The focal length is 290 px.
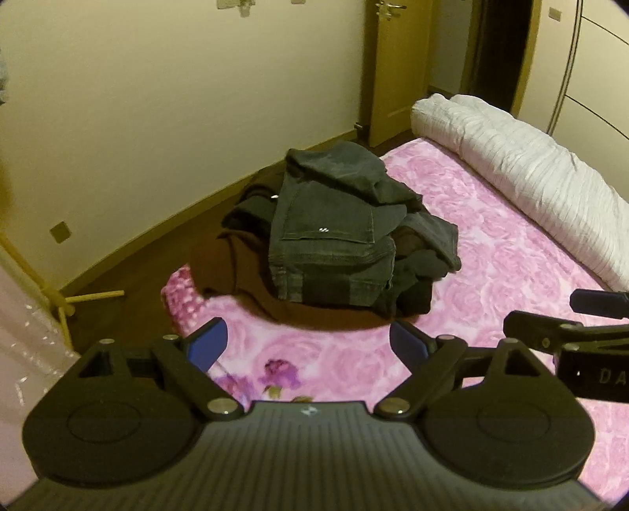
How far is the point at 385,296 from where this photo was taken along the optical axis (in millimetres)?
487

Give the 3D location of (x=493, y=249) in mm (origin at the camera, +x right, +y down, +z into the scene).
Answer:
(464, -23, 655)

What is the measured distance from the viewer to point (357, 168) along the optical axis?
555 millimetres

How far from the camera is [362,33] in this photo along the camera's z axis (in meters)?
1.487

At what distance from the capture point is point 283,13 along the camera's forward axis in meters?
1.111

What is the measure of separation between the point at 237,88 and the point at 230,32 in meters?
0.305

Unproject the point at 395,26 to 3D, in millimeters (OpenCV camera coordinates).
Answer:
(539, -1539, 1444)

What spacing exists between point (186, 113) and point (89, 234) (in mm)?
776

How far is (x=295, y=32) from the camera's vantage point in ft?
4.023

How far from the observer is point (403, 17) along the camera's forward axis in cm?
142.3

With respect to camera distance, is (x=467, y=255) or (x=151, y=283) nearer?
(x=467, y=255)

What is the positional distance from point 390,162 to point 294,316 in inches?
23.83

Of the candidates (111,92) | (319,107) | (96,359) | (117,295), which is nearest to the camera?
(96,359)

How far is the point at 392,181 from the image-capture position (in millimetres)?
553

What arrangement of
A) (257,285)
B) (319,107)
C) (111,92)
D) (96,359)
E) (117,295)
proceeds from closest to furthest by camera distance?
(96,359) < (257,285) < (111,92) < (117,295) < (319,107)

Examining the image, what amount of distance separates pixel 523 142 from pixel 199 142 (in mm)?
1450

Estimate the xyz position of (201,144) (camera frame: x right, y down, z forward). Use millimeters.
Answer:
(-574, -572, 1328)

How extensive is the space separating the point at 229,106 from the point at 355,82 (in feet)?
3.084

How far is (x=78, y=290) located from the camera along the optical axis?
49.26 inches

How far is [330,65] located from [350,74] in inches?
7.78

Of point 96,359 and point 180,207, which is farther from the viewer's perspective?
point 180,207

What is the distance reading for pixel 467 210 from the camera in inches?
29.06
